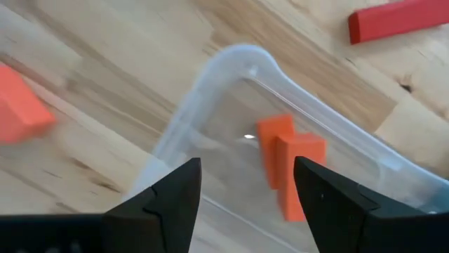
Query: Scanning the image from left to right, is the red block seen at x=389, y=20 passed before the upright-lying orange block seen at x=27, y=119?
A. no
B. yes
Result: A. no
Query: After the red block seen at x=389, y=20 and the upright-lying orange block seen at x=27, y=119 trade places, the red block seen at x=389, y=20 ends up on which side of where it started in the image, left or right?
A. right
B. left
Result: B. left
Query: Using top-left origin pixel coordinates, which of the upright-lying orange block seen at x=27, y=119 or the red block seen at x=389, y=20 has the minimum vertical coordinate?
A. the red block
B. the upright-lying orange block
Result: A. the red block
Query: Suppose the image is mirrored top-to-bottom; is the red block seen at x=389, y=20 then positioned lower in it than the upright-lying orange block seen at x=27, y=119?
A. yes
B. no
Result: A. yes
